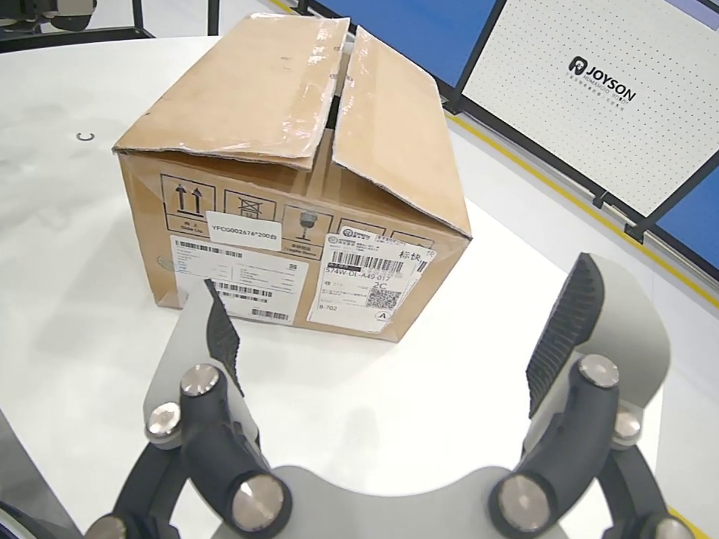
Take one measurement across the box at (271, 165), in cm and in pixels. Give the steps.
Real span ≈ 23.5 cm
Edge pixels: (117, 142), (462, 194)
Span in pixels = √((462 - 117)² + (194 - 142)²) = 349 px
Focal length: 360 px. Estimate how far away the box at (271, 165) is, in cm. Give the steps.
Depth = focal length × real span / span in pixels = 360 × 23.5 / 349 = 24.2 cm
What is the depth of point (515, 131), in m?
2.42
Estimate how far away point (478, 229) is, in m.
0.55
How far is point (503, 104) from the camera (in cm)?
238.6
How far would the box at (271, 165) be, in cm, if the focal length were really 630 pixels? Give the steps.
Depth = focal length × real span / span in pixels = 630 × 23.5 / 349 = 42.4 cm
